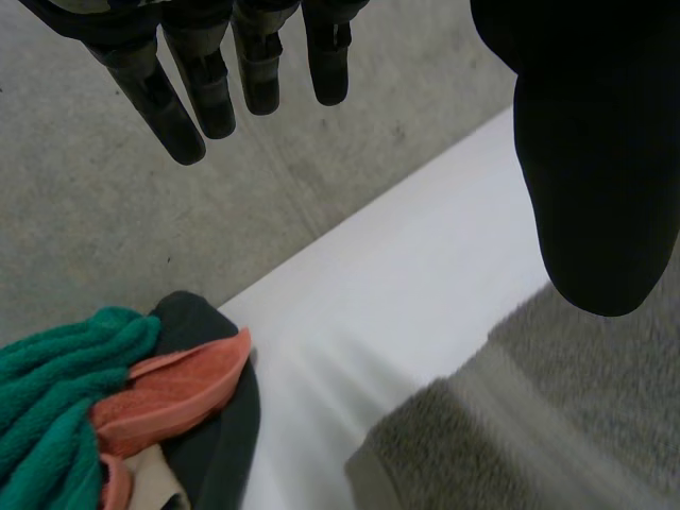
Which sits further from the lens, the spot at <68, 375> or the spot at <413, 139>? Reply in plain English.
=> Seen from the camera, of the spot at <413, 139> and the spot at <68, 375> the further one is the spot at <413, 139>.
Tell me whether the coral cloth at <170, 393> is closer to the camera than the spot at <96, 115>. (Y/N)
=> Y.
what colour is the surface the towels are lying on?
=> It's white.
From the camera's point of view, is the dark cloth at <213, 446> more than 23 cm away? (Y/N)
=> Y.
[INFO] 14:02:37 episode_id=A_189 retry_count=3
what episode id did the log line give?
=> The episode id is A_189.
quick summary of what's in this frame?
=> A black robot hand is above a white surface with a grey towel on one side and a pile of teal, coral, dark and beige cloths on the other, with a grey floor beyond.
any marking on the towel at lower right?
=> Yes, a flatter, smoother band runs across its fuzzy pile.
